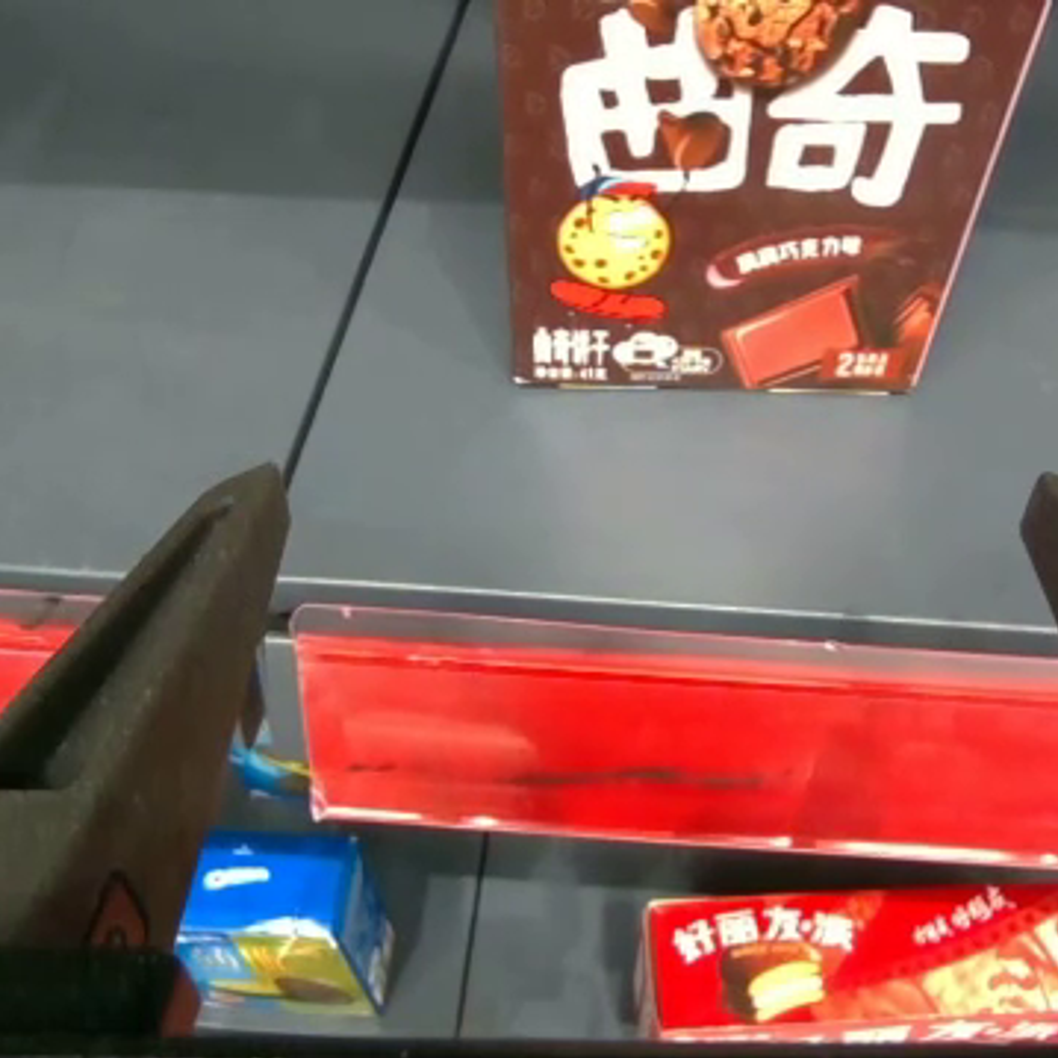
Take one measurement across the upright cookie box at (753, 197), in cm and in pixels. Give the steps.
True span ≈ 8.8 cm
Opposite edges: (505, 197), (982, 197)
Span in pixels = 982 - 505 = 477 px
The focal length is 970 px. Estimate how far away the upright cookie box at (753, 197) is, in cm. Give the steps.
Depth = focal length · true span / span in pixels = 970 · 8.8 / 477 = 17.9 cm
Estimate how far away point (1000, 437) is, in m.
0.210
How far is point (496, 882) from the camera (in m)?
0.551
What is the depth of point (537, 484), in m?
0.201
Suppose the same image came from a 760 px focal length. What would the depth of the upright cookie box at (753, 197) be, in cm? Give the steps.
Depth = focal length · true span / span in pixels = 760 · 8.8 / 477 = 14.0 cm
